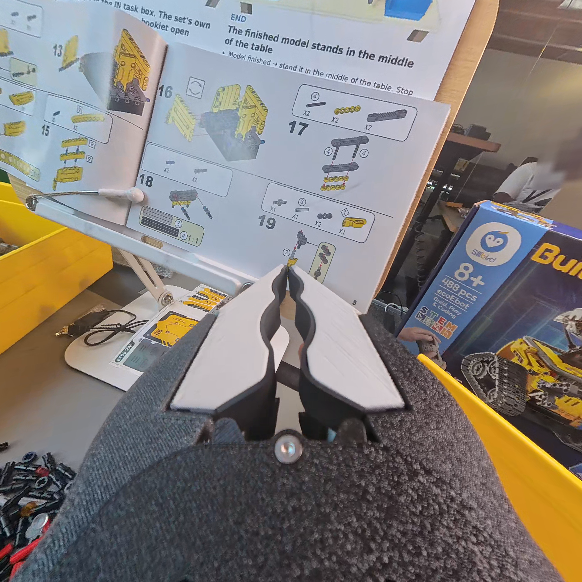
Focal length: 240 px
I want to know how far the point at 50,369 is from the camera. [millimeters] I'd say 254 millimeters.
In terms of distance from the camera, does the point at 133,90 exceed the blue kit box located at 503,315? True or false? False.
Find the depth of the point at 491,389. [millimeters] That's 300 millimeters.
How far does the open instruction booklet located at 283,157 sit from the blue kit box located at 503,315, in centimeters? Around 28.5 centimeters.
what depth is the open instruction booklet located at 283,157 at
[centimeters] It's about 15.4 centimeters away.
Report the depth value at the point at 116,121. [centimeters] The camera is 16.4 centimeters from the point at 116,121.
